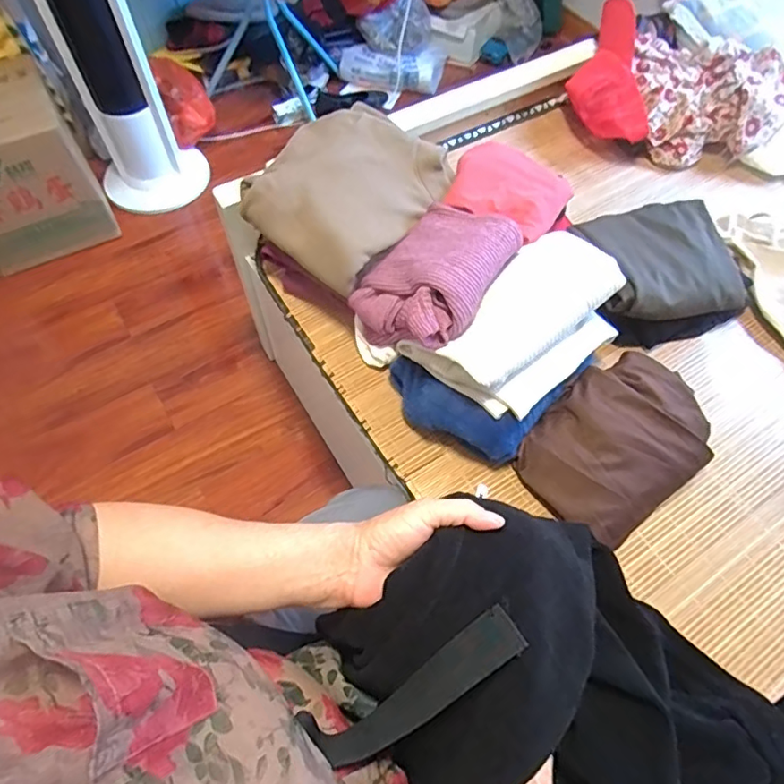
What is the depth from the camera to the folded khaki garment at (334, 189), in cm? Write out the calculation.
Edge pixels: (430, 142), (305, 271)
Physical size across the view ≈ 26.7 cm
Size in the image = sqrt((430 - 305)^2 + (271 - 142)^2) = 180 px
Focal length ≈ 540 px
Distance = focal length * physical size / size in the image = 540 * 26.7 / 180 = 80.1 cm
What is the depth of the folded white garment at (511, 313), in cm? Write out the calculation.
Edge pixels: (447, 386), (613, 257)
Physical size across the view ≈ 28.0 cm
Size in the image = sqrt((613 - 447)^2 + (386 - 257)^2) = 210 px
Distance = focal length * physical size / size in the image = 540 * 28.0 / 210 = 72.0 cm
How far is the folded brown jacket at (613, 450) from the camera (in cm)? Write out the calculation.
Edge pixels: (547, 508), (683, 381)
Physical size across the view ≈ 24.5 cm
Size in the image = sqrt((683 - 547)^2 + (508 - 381)^2) = 186 px
Distance = focal length * physical size / size in the image = 540 * 24.5 / 186 = 71.1 cm
